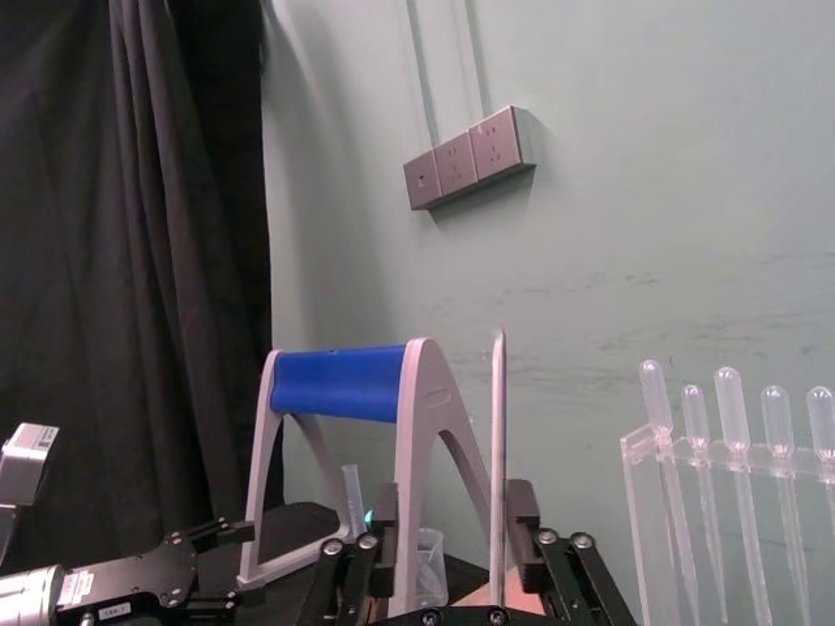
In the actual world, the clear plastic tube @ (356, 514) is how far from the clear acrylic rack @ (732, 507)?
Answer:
~436mm
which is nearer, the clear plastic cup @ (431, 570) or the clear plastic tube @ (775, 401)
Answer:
the clear plastic tube
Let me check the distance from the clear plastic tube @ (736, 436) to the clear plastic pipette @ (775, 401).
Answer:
~36mm
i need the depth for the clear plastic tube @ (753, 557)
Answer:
~320mm
